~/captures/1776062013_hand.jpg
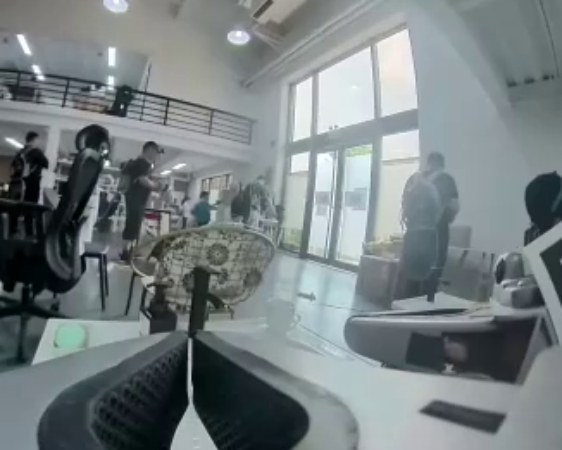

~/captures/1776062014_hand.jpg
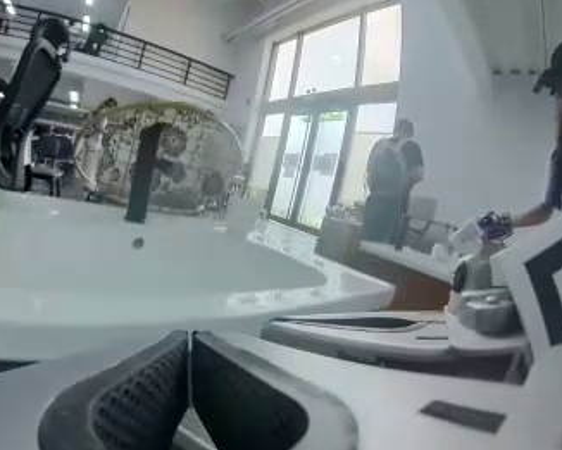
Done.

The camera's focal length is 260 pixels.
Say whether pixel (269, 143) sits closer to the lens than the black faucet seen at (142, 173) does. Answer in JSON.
{"value": false}

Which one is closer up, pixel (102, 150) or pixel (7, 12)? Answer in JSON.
{"value": "pixel (102, 150)"}

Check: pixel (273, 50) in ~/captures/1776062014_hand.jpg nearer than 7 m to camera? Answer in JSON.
{"value": true}

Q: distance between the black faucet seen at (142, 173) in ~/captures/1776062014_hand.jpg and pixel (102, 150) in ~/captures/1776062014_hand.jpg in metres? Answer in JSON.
{"value_m": 0.22}

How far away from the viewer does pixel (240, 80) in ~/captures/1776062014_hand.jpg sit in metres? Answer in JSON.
{"value_m": 5.82}

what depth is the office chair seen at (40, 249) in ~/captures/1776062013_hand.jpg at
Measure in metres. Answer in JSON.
{"value_m": 0.79}

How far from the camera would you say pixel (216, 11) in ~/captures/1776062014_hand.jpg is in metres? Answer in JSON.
{"value_m": 4.96}

